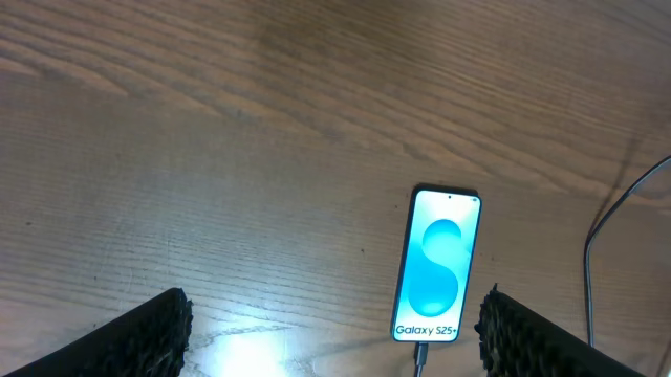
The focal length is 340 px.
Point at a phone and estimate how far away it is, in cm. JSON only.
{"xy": [444, 216], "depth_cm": 33.6}
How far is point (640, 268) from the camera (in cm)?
41.8
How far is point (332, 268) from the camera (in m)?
0.32
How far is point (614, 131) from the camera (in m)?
0.39
